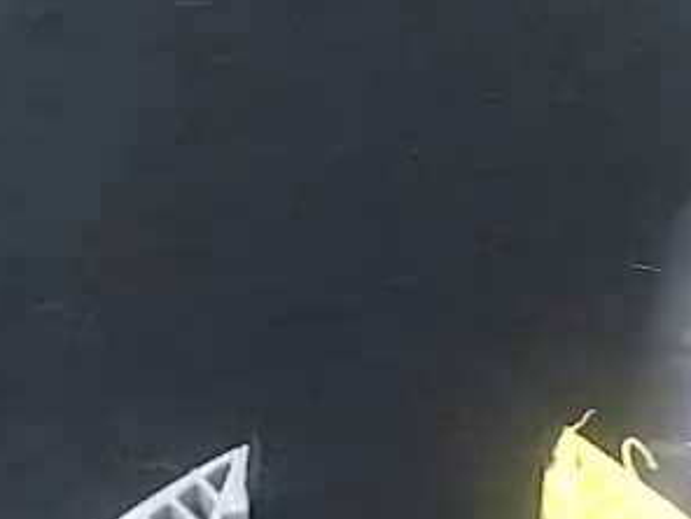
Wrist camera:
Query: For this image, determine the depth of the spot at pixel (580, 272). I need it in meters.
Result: around 0.282 m
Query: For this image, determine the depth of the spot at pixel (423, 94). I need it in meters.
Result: around 0.340 m
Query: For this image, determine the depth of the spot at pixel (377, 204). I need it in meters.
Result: around 0.301 m
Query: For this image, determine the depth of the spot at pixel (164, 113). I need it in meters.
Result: around 0.330 m
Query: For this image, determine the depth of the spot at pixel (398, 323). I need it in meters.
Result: around 0.268 m
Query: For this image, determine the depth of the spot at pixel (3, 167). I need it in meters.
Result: around 0.311 m
